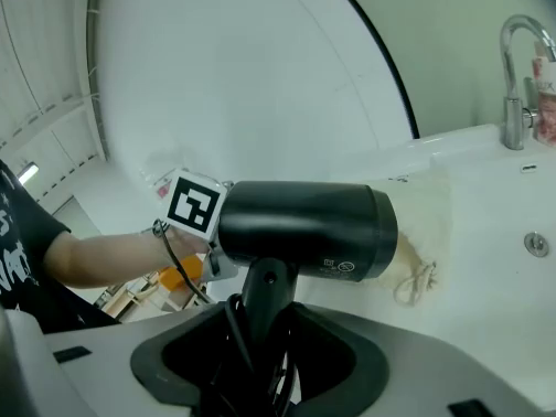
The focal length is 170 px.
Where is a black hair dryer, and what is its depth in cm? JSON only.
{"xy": [306, 228], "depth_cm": 10.3}
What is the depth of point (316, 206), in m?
0.104
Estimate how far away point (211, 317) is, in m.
0.088
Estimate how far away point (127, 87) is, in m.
0.836
